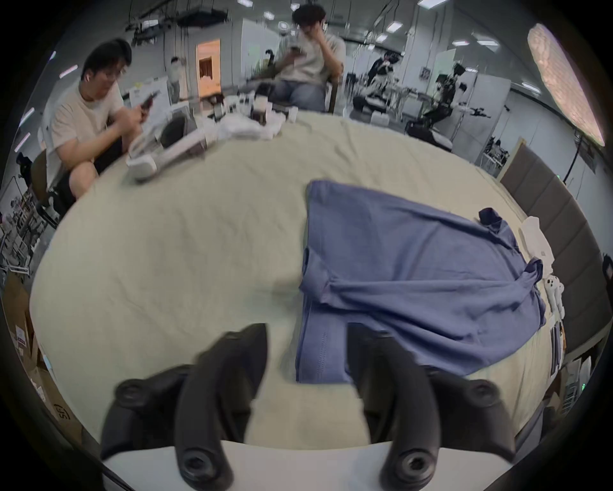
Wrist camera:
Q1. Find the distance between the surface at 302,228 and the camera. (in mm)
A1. 239

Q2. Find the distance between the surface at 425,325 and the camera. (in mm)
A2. 169

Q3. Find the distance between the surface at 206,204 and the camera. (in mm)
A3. 253

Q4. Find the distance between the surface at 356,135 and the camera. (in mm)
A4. 517

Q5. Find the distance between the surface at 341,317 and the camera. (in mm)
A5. 171

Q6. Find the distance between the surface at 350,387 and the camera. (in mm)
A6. 130

